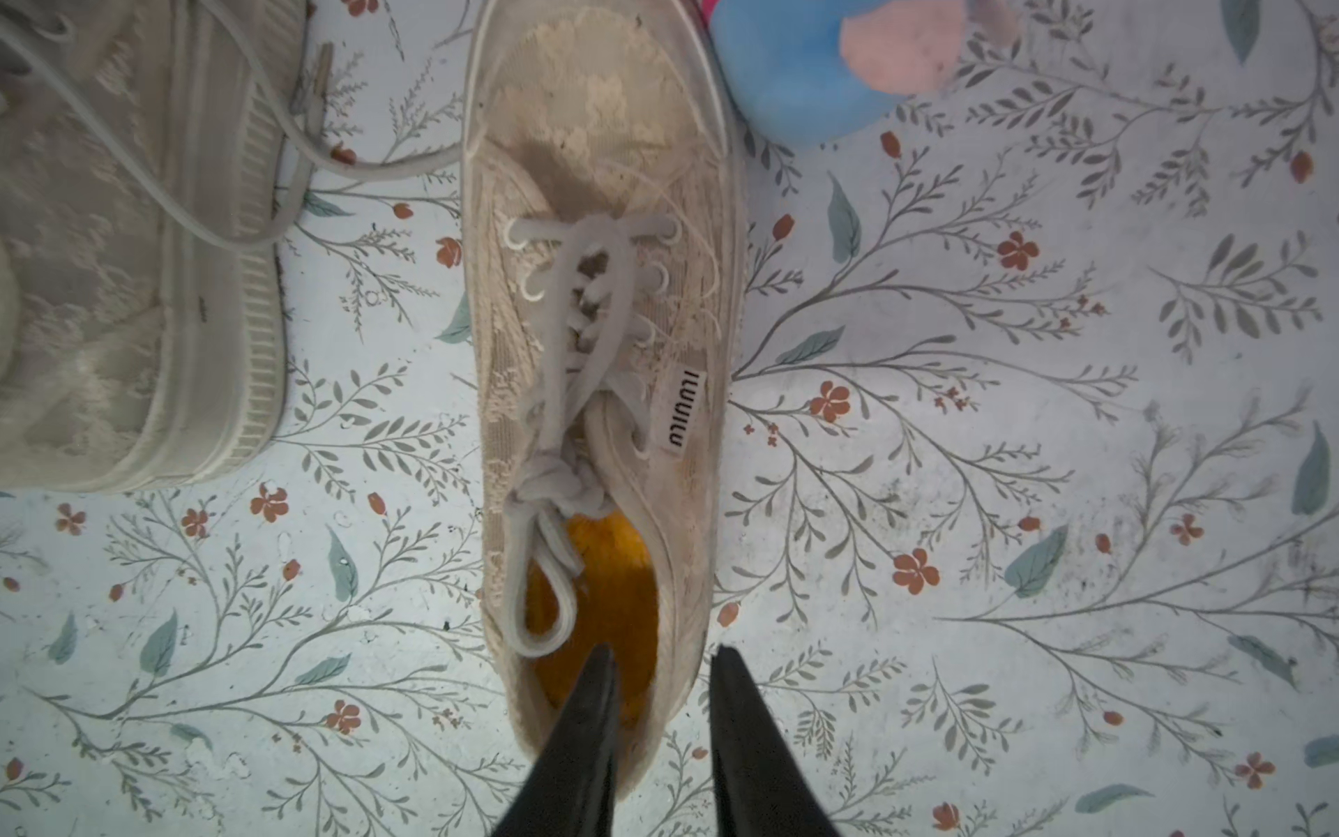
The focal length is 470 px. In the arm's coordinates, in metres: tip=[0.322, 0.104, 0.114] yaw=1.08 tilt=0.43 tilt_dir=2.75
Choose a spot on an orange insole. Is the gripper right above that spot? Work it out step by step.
Orange insole: at (600, 602)
Spot straight below the gripper: (671, 605)
Gap right in the image: about -0.021 m
Gap up in the image: about -0.005 m
Image right, in the arm's axes = (cos(yaw), sin(yaw)) = (cos(1.08), sin(1.08)) = (0.471, 0.882)
Image up, in the arm's axes = (-sin(yaw), cos(yaw)) = (-0.882, 0.471)
Move = gap right * image right + gap up * image up = -0.021 * (0.471, 0.882) + (-0.005) * (-0.882, 0.471) = (-0.005, -0.021) m
Target = tip + move = (0.322, 0.104) + (-0.005, -0.021) = (0.317, 0.083) m
Distance to move = sqrt((-0.005)^2 + (-0.021)^2) = 0.022 m
Lined up (within 0.02 m)? 0.022 >= 0.02, so no
